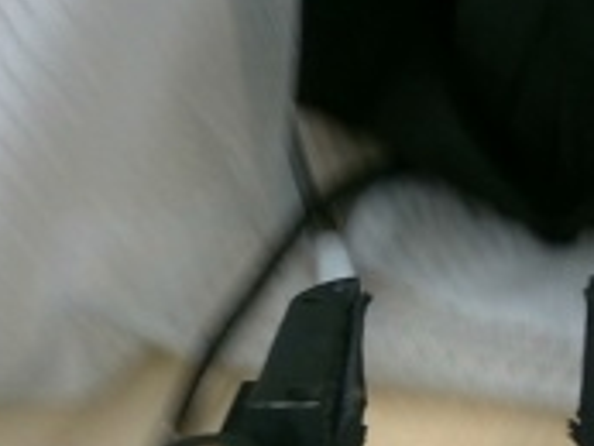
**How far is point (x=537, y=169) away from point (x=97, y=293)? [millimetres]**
About 128 mm.

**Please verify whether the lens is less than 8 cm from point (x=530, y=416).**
No.

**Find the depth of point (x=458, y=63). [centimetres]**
About 21.0 cm.

